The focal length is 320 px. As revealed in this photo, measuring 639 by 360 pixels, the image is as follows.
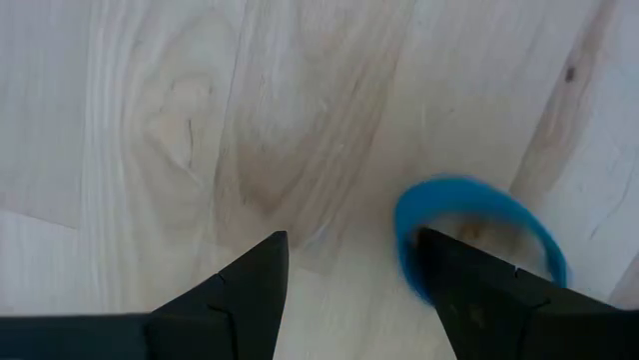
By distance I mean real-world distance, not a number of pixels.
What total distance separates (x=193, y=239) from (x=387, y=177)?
7.4 cm

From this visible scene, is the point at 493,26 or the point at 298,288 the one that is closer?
the point at 493,26

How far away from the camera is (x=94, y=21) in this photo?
0.10 metres

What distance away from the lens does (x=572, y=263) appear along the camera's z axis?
0.373 feet

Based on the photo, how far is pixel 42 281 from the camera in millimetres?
128

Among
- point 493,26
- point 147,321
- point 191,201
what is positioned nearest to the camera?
point 147,321

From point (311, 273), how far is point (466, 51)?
9.1 centimetres

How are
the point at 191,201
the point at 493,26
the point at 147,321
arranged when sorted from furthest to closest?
the point at 191,201
the point at 493,26
the point at 147,321

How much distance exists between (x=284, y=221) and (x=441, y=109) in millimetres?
65

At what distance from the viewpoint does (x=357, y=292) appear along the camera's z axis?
122 mm

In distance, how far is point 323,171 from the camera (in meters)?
0.11

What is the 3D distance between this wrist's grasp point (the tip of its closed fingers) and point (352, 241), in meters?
0.007

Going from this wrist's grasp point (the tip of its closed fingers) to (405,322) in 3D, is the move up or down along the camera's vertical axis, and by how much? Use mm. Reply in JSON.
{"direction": "down", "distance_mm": 34}

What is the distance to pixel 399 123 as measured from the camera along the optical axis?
104 millimetres

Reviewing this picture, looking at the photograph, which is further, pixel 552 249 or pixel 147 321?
pixel 552 249

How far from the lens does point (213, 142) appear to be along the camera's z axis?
109 millimetres

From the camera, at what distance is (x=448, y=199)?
10.9 cm

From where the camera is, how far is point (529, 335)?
5.8 centimetres

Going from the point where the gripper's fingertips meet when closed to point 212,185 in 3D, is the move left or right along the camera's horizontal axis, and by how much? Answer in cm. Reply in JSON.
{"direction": "left", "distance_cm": 4.9}

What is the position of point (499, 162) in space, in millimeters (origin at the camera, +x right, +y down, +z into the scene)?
(58, -7, 106)

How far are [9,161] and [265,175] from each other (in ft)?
0.30

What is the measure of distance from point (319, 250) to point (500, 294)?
0.07 metres

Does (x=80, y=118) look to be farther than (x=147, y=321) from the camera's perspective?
Yes

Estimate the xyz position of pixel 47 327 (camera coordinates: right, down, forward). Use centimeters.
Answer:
(-3.0, 1.6, 3.5)

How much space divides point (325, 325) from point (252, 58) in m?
0.10

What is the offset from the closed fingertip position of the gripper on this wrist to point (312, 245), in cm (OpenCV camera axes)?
(-1.4, 0.3, 0.8)

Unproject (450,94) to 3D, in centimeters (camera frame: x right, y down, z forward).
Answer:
(4.0, -2.8, 10.1)
